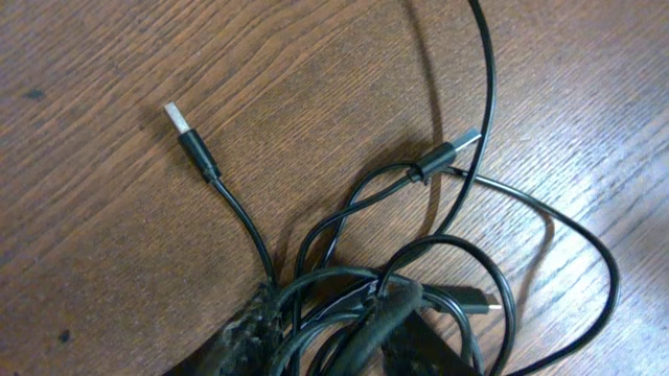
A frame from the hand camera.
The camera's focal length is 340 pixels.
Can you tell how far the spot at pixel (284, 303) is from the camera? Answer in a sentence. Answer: Relative to the camera, the spot at pixel (284, 303) sits at a depth of 0.145 metres.
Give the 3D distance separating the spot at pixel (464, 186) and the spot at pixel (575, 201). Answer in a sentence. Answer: distance from the spot at pixel (464, 186) to the spot at pixel (575, 201) is roughly 0.059 metres
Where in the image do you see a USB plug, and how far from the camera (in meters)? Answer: (179, 115), 0.146 metres
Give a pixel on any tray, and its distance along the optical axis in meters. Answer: I can't find the tray in this picture.
